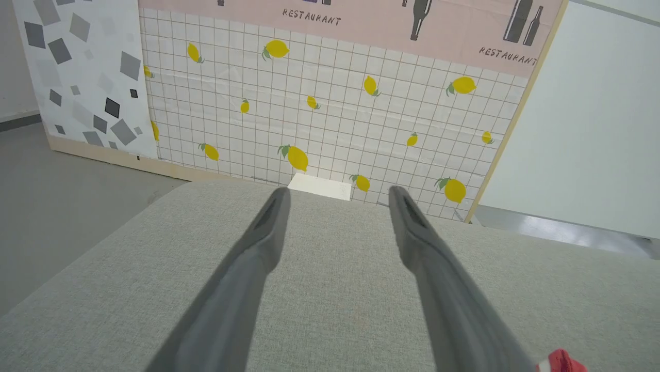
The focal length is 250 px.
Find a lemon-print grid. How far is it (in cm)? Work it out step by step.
Position in the image: (351, 135)
Endpoints: (147, 82), (496, 149)
Size in pixels = √((496 - 147)² + (149 - 82)²) = 355 px
Actual size ≈ 125.3 cm
Distance from the camera = focal length × actual size / size in pixels = 250 × 125.3 / 355 = 88.2 cm
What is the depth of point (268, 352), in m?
0.20
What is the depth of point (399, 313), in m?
0.25
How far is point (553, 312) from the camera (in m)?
0.27
